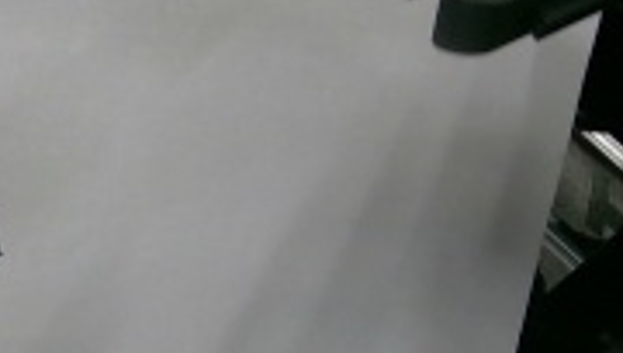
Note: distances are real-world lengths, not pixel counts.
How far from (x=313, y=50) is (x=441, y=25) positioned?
0.133 meters

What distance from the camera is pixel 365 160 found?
0.907 feet

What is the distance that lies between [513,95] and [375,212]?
0.135 m

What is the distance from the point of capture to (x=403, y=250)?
263mm

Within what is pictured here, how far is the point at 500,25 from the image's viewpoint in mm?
158

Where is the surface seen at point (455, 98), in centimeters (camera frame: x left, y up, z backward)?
(-6.4, 3.5, -33.3)

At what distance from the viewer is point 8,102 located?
205 mm

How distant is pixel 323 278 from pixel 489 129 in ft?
0.449

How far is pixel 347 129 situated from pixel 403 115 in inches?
1.40

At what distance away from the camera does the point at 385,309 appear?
0.244m

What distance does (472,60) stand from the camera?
0.358m

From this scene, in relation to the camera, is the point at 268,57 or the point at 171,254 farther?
the point at 268,57

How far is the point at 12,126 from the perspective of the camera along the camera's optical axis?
20.2 centimetres

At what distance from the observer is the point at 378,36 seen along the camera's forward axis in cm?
32.4

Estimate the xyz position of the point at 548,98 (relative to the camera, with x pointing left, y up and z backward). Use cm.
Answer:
(-12.0, 4.0, -38.2)

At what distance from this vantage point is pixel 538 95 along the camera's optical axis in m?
0.377

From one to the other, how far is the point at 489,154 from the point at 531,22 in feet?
0.552

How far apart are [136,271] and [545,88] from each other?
0.853ft

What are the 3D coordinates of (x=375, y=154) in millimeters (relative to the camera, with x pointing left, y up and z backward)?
(-24, 8, -282)
